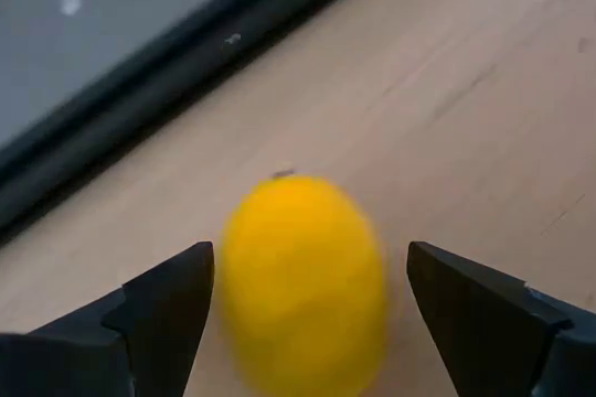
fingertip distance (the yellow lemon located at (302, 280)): 6 mm
